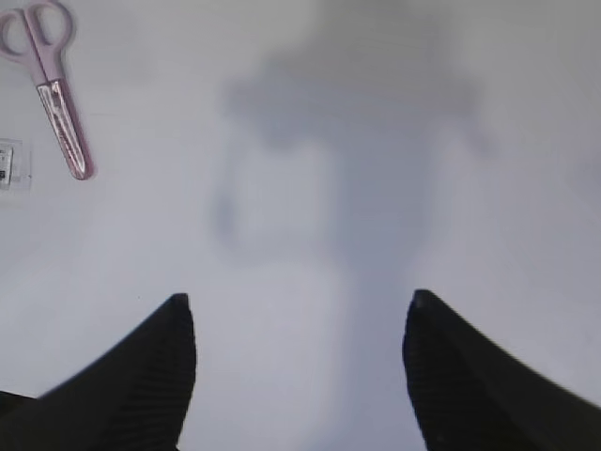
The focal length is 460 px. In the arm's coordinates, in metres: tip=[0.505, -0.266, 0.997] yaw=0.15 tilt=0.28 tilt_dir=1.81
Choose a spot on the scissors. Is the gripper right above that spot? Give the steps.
Scissors: at (42, 55)
Going straight down, the gripper lands at: (300, 202)
Offset right in the picture ≈ -0.174 m
Offset up in the picture ≈ 0.100 m
Picture right, in the arm's axes = (cos(yaw), sin(yaw)) = (cos(0.15), sin(0.15)) = (0.989, 0.149)
Picture up, in the arm's axes = (-sin(yaw), cos(yaw)) = (-0.149, 0.989)
Move = offset right * picture right + offset up * picture up = -0.174 * (0.989, 0.149) + 0.100 * (-0.149, 0.989) = (-0.187, 0.073) m
Target = tip + move = (0.505, -0.266) + (-0.187, 0.073) = (0.318, -0.193) m
Length of the move = sqrt((-0.187)^2 + 0.073^2) = 0.201 m
Lined up (within 0.02 m)? 0.201 >= 0.02, so no
